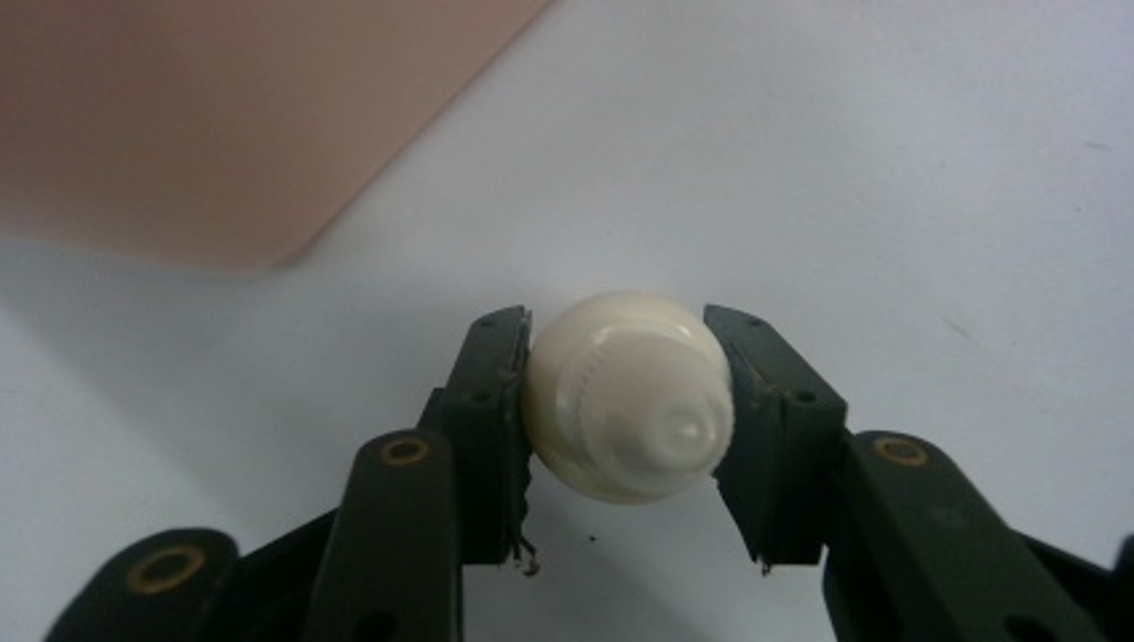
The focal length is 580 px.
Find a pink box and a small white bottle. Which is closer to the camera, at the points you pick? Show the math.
Pink box: pixel (201, 121), depth ≈ 13.3 cm
Small white bottle: pixel (629, 394), depth ≈ 7.5 cm
Compare the depths: 7.5 < 13.3
Answer: small white bottle
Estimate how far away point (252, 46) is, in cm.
13.4
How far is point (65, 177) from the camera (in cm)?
13.2
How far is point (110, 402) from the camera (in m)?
0.13
